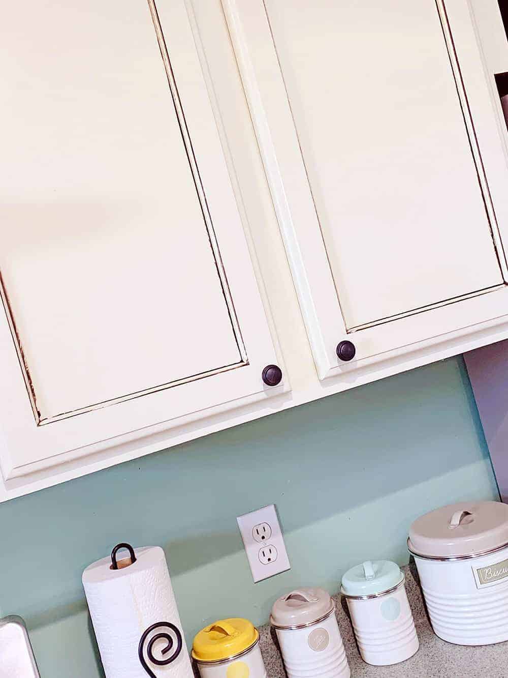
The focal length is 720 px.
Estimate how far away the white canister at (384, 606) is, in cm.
132.0
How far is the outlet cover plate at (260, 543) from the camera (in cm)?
139.7
